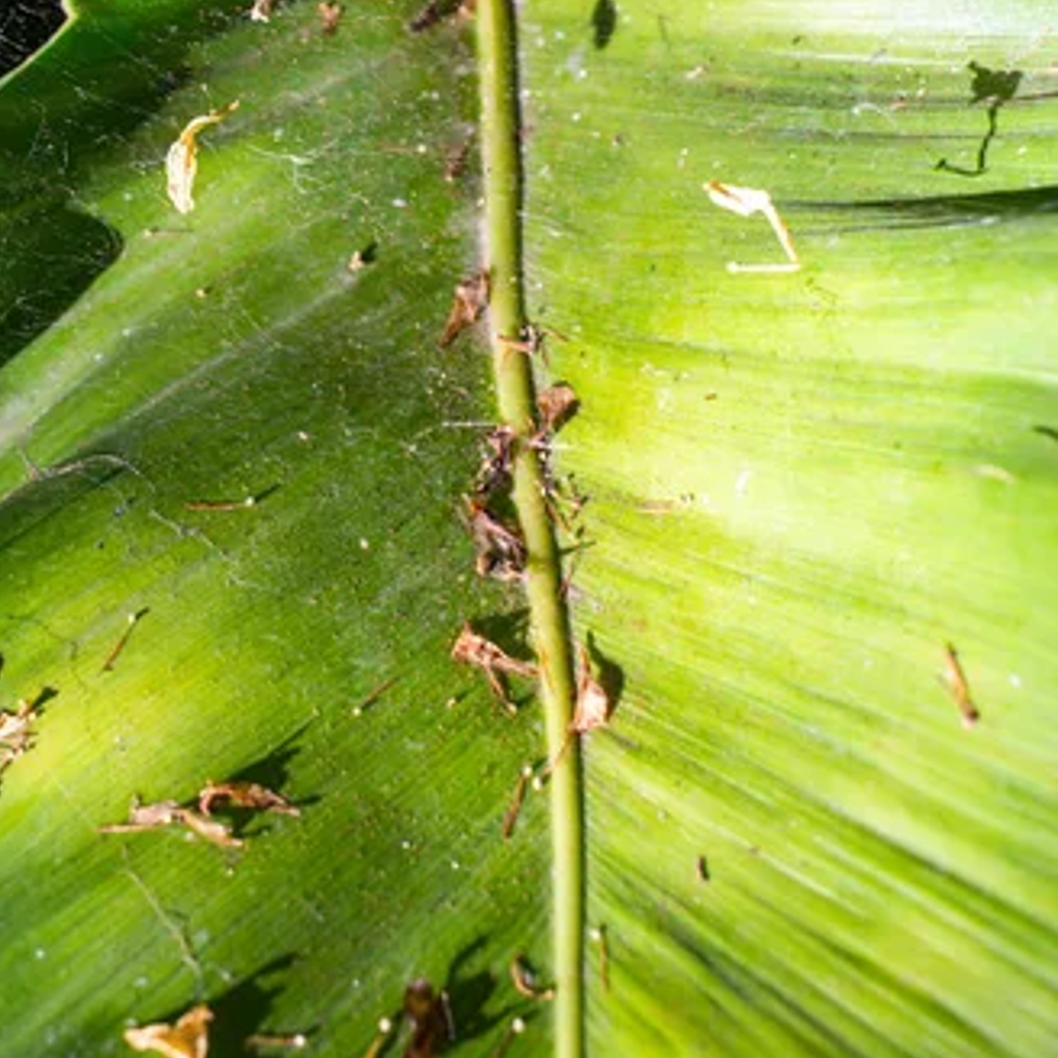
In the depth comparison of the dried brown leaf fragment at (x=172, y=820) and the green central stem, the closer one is the dried brown leaf fragment.
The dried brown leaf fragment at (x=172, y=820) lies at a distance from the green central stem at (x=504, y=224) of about 9.5 cm.
